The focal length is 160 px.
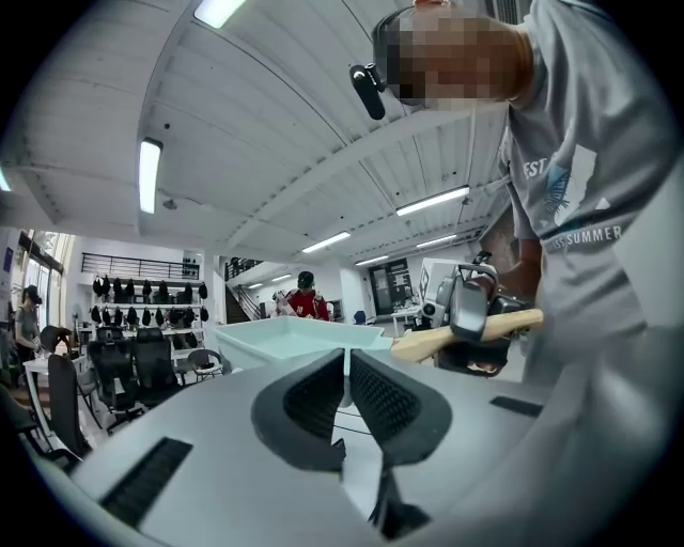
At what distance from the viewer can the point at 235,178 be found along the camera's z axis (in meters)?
1.664

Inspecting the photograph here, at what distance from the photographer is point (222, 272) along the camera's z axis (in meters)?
5.021

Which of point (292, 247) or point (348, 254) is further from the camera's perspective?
point (348, 254)

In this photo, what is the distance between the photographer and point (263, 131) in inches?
46.34

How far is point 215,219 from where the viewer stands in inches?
92.15

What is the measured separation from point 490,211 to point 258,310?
7.822 meters

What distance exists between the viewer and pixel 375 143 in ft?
4.738

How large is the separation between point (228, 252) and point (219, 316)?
90.90 inches

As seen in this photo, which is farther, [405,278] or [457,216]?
[405,278]

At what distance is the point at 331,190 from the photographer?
2320mm

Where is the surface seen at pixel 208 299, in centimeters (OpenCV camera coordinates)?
(-269.6, 53.0, 262.6)

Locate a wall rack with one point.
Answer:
[151, 290]

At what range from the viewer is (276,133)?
48.46 inches

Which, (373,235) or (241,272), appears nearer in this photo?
(373,235)

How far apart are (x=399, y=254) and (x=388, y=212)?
2232 millimetres

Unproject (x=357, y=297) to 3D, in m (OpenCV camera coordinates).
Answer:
(0.389, 0.813, 5.275)

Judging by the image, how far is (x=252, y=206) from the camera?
90.73 inches

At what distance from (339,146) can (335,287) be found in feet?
12.770
